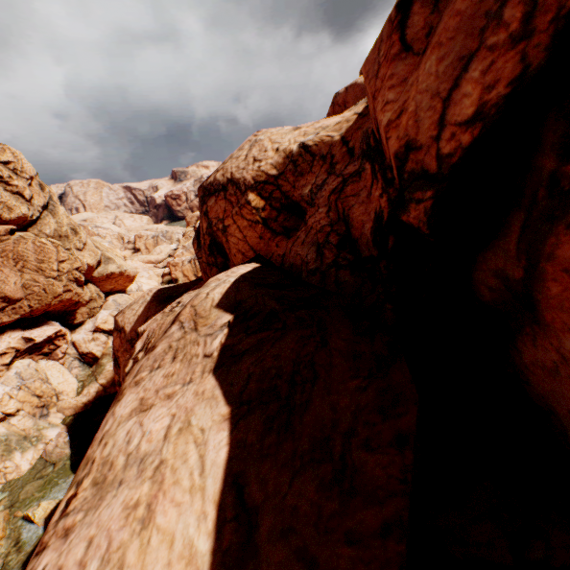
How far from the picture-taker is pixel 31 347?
34.1 m

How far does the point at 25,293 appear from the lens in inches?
1292

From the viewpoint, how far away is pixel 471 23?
547 centimetres

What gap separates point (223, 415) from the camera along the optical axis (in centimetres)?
694

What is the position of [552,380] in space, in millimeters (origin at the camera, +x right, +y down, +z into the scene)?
(5395, 1928, 6220)

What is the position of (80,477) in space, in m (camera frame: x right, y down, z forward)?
(-4.95, 4.64, 7.42)

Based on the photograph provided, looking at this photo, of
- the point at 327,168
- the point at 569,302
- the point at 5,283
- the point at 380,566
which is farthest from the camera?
the point at 5,283

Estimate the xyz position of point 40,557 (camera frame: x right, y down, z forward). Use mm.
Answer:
(-4865, 5410, 6123)

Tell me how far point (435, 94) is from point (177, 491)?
957cm

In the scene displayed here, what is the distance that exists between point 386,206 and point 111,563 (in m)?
10.1

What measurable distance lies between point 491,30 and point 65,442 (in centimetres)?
4005

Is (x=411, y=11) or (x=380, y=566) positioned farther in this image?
(x=411, y=11)

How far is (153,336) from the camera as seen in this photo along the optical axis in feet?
43.0

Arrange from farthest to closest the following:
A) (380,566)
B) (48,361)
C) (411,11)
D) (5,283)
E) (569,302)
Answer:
(48,361)
(5,283)
(411,11)
(569,302)
(380,566)

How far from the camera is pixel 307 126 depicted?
16.3 metres

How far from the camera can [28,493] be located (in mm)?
25678

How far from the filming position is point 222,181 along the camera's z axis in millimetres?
16196

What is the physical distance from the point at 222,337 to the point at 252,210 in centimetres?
750

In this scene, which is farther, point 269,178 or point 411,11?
point 269,178

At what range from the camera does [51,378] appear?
35.9m

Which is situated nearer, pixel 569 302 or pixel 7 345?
pixel 569 302

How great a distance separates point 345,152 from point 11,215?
133 ft

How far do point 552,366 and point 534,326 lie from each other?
814 mm
